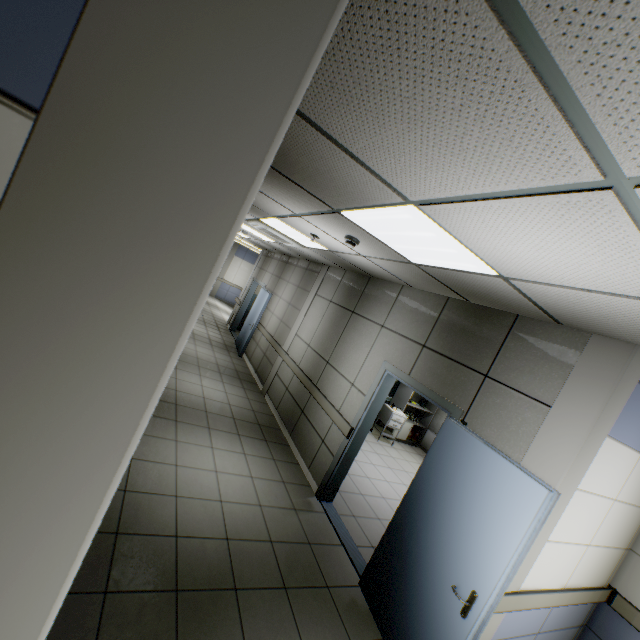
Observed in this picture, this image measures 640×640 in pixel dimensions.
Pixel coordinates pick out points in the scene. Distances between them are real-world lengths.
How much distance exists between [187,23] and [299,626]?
12.3 feet

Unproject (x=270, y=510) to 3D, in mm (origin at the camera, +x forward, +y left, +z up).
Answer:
(3871, 599, -2305)

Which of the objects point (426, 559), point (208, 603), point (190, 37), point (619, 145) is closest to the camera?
point (190, 37)

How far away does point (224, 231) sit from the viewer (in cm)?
56

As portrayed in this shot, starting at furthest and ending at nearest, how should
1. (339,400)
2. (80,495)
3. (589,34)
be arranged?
1. (339,400)
2. (589,34)
3. (80,495)

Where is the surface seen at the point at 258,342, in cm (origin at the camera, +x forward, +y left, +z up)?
(898, 173, -63)

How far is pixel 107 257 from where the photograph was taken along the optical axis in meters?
0.50

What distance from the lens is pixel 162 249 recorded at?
53cm

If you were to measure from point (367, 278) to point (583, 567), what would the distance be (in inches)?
174

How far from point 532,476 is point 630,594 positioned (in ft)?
8.48

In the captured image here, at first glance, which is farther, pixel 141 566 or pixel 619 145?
pixel 141 566

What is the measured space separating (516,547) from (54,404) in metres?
3.02

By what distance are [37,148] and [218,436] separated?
499 centimetres

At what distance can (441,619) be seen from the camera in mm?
2576

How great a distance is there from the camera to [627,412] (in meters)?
2.63

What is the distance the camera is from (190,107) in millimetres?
491

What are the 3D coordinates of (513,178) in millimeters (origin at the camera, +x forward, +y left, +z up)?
(1223, -739, 541)

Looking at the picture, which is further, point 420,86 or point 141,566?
point 141,566

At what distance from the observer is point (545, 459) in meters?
2.54

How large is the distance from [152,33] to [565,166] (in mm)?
1195

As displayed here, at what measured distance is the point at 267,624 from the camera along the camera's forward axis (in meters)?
2.60

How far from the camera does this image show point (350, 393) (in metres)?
4.86

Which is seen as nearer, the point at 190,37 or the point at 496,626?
the point at 190,37
